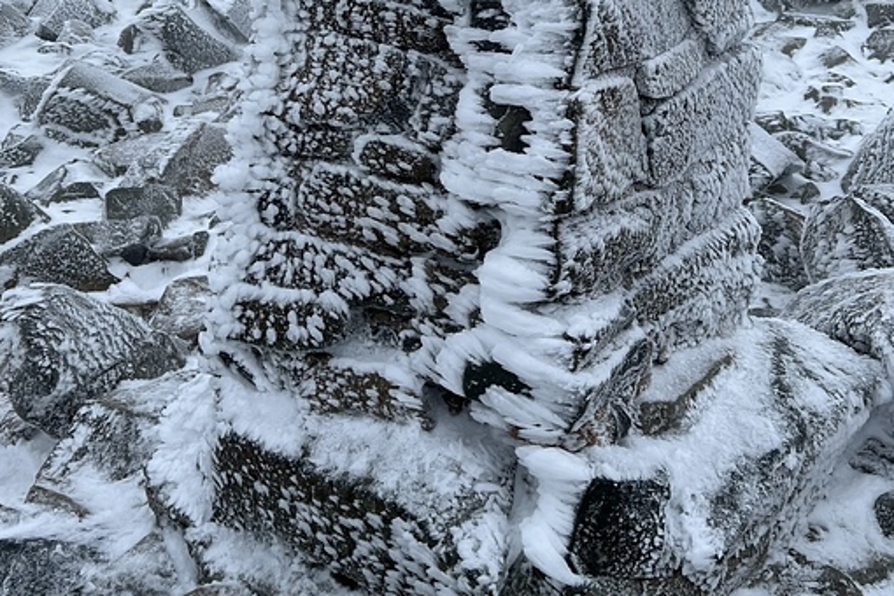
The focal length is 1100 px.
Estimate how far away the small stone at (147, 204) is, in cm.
442.2
